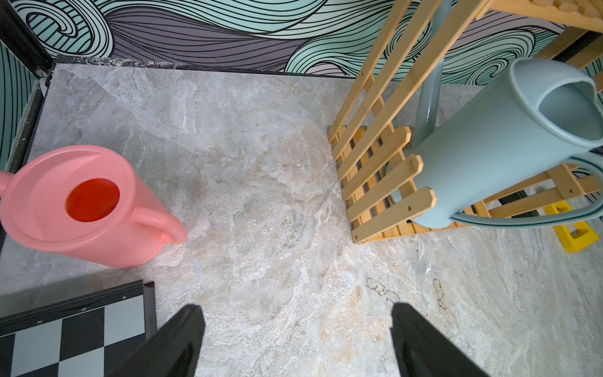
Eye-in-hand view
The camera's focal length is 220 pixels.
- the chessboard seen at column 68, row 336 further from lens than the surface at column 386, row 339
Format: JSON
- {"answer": false}
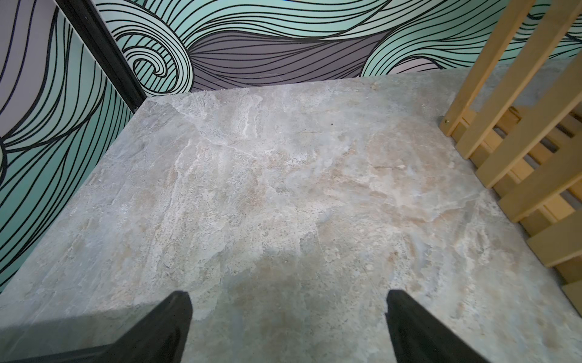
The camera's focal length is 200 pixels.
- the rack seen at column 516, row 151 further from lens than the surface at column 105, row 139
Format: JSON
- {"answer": false}
